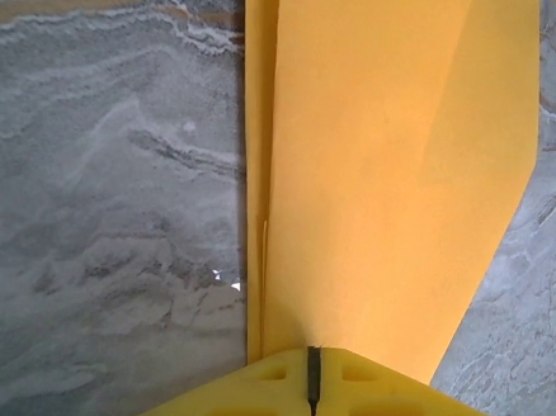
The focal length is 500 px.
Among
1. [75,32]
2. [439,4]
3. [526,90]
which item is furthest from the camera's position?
[526,90]

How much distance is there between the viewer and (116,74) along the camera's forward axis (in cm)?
6.6

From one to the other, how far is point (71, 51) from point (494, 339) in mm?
135

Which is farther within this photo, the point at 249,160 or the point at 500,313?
the point at 500,313

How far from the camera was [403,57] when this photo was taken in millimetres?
96

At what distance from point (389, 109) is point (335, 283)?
0.04 m

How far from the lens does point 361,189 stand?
0.10m

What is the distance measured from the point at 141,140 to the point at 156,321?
0.03 m

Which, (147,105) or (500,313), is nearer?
(147,105)

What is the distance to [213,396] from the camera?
0.243ft

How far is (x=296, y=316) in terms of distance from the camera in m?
0.09

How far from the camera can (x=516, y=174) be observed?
0.441 ft

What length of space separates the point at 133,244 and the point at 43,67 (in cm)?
2.6

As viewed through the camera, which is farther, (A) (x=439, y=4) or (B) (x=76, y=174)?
(A) (x=439, y=4)

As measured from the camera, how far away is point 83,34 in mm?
63

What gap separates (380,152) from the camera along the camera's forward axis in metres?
0.10

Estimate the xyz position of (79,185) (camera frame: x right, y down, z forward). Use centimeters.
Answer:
(-2.6, -0.3, 6.6)

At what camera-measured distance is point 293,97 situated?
8.2cm

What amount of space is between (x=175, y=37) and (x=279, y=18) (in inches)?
0.70

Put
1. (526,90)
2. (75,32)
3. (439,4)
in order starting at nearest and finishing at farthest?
1. (75,32)
2. (439,4)
3. (526,90)

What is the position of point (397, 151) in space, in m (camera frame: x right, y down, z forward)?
(0.024, -0.011, 0.100)

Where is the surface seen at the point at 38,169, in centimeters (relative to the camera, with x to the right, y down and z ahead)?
(-2.9, -0.5, 6.2)

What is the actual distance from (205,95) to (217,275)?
0.03m
